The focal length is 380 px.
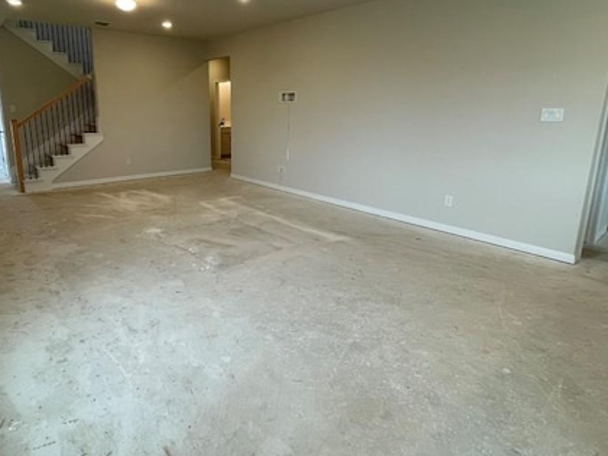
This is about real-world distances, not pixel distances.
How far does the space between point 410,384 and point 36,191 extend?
6446 millimetres

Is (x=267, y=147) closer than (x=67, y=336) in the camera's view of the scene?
No

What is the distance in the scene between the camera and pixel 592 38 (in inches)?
134

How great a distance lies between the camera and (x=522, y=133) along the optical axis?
3.97 meters

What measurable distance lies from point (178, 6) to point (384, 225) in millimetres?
3991

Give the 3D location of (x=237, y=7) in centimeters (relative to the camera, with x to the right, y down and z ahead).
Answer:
(-93, -305, 486)

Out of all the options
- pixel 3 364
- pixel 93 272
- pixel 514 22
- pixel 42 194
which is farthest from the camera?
pixel 42 194

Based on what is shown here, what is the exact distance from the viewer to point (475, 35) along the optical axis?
4042 millimetres

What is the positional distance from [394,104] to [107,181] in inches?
208

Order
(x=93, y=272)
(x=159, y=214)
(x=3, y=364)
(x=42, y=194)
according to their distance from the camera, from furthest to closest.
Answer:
(x=42, y=194)
(x=159, y=214)
(x=93, y=272)
(x=3, y=364)

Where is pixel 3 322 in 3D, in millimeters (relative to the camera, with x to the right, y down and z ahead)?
(-2011, 627, 2397)

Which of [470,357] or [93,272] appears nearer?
[470,357]

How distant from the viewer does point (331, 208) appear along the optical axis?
18.4ft

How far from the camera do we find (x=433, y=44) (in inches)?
171

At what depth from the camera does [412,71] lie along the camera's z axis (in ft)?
15.0

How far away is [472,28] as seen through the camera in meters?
4.05

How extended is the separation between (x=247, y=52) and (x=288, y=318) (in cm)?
553

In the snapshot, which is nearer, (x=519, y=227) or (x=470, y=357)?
(x=470, y=357)

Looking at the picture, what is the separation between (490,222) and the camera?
14.3 ft

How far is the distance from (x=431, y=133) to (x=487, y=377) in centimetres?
307

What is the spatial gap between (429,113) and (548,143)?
1235mm

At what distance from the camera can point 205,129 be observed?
26.0 ft

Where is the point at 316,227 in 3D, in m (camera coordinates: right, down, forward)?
(0.13, -0.03, 4.68)
